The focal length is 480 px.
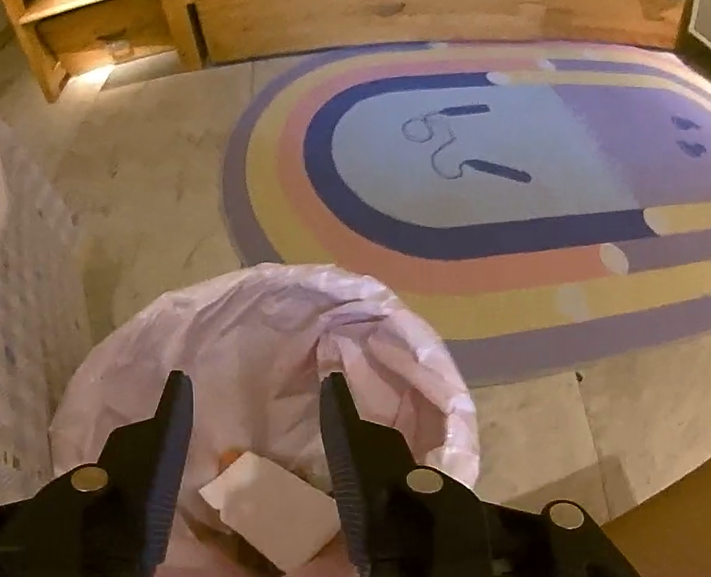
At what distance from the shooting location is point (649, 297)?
0.670 metres

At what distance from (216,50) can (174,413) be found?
4.024 feet

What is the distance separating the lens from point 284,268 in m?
0.369

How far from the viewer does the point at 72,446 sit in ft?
0.877

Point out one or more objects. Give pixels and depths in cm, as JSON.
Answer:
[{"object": "pink-lined bin", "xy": [273, 364], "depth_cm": 42.4}]

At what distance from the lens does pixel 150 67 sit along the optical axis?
1.176 meters

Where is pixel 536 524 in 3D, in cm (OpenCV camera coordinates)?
(3.4, 4.2, 7.6)

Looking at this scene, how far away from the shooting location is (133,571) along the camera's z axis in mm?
61

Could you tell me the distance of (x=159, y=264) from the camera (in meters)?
0.731

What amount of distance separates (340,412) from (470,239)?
2.211ft

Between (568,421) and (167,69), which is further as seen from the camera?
(167,69)

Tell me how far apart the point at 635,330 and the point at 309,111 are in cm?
75.0

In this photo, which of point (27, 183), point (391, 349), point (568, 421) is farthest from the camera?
point (568, 421)

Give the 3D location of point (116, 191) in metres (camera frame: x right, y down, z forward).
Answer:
(-0.461, -0.190, 0.850)

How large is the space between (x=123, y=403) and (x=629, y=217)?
32.69 inches

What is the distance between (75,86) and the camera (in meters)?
1.164

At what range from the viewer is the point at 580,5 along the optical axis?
1.075m

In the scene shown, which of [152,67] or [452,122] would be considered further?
[152,67]
